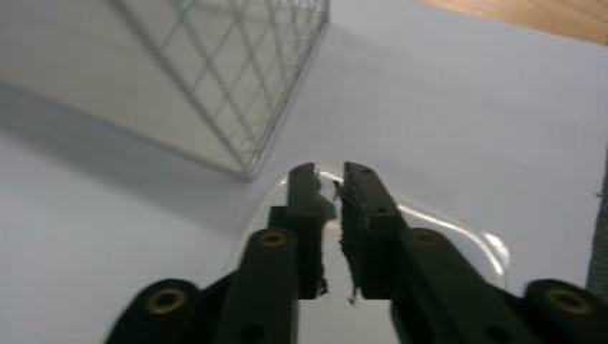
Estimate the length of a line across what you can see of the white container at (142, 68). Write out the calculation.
Real span ~ 23.6 cm
Opposite edges: (25, 88), (296, 88)
Apparent span = 296 - 25 = 271 px
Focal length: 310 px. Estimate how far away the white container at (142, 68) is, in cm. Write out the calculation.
Distance = focal length * real span / apparent span = 310 * 23.6 / 271 = 27.0 cm
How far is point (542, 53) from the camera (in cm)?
25.3
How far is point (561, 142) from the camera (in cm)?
22.7
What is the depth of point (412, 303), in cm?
6.5
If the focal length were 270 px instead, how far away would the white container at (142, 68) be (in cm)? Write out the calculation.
Distance = focal length * real span / apparent span = 270 * 23.6 / 271 = 23.5 cm
